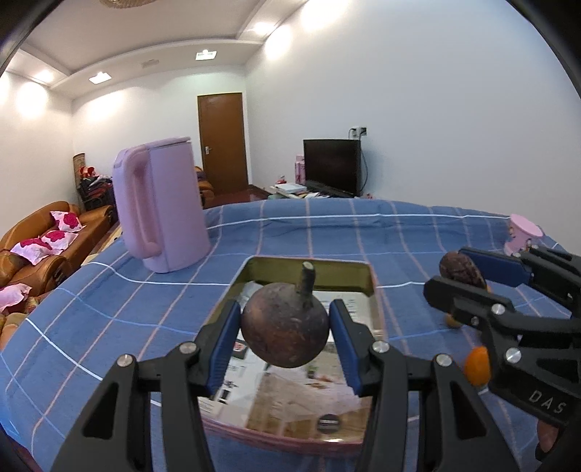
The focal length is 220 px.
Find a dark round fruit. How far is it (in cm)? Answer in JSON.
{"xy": [285, 325], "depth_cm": 10.0}
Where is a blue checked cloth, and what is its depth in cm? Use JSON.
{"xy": [109, 291], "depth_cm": 26.9}
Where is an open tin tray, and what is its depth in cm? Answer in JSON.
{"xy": [345, 276], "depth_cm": 26.1}
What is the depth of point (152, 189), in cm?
27.8
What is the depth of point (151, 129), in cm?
306.3
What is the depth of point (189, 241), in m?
0.349
